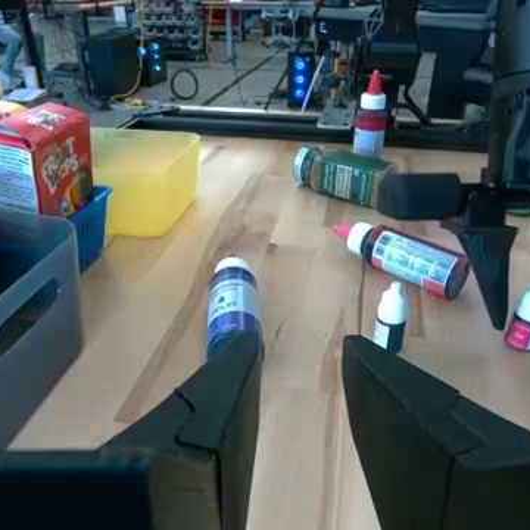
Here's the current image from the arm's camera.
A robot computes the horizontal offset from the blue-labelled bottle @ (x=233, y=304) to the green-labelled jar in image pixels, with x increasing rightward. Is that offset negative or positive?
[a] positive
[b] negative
[a] positive

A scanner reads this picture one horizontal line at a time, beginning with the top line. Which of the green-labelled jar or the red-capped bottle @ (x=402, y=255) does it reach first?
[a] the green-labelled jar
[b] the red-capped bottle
[a] the green-labelled jar

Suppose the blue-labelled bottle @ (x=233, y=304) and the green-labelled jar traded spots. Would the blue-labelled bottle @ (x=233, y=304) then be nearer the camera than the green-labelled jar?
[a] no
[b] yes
[a] no

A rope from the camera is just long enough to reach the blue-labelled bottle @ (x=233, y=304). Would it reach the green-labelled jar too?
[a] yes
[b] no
[b] no

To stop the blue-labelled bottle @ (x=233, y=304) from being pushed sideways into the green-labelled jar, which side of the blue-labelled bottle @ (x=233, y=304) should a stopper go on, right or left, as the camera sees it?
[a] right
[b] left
[a] right

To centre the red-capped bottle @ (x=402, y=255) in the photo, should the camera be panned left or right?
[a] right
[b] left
[a] right

